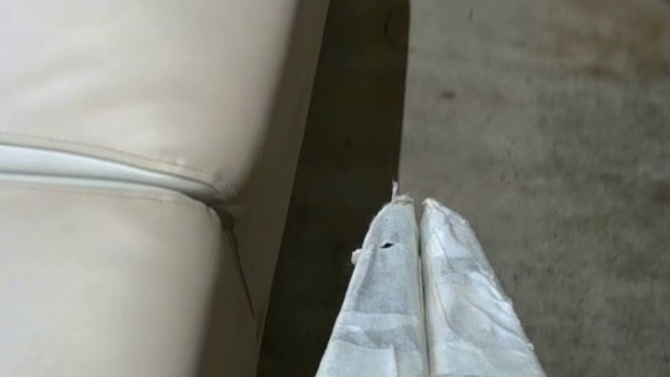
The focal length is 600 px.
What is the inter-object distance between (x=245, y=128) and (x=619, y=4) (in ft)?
3.110

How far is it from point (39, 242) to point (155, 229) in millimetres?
60

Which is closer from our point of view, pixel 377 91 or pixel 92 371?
pixel 92 371

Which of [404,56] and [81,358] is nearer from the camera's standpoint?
[81,358]

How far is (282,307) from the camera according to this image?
0.764 m

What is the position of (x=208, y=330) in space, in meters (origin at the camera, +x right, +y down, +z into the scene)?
(-0.069, 0.078, 0.325)

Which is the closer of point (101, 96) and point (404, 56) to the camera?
point (101, 96)

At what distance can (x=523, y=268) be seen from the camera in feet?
2.635

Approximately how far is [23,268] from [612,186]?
2.630ft

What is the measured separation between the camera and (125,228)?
0.336m

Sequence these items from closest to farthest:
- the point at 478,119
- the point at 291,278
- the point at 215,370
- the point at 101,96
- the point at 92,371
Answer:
the point at 92,371
the point at 215,370
the point at 101,96
the point at 291,278
the point at 478,119

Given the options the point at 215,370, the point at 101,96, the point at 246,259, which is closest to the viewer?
the point at 215,370

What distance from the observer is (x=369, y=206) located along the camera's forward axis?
845mm

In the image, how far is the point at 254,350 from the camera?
0.536 meters

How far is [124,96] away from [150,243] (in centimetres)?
10.8

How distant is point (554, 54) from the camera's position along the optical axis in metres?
1.024

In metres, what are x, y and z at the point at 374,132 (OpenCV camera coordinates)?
(0.061, -0.082, 0.923)

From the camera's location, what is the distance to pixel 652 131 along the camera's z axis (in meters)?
0.938

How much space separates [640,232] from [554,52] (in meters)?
0.352

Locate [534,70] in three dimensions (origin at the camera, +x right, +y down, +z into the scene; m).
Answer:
(0.328, -0.192, 1.002)

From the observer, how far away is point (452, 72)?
99.6 centimetres

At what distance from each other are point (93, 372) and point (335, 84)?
742 mm

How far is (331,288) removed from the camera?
2.561 feet
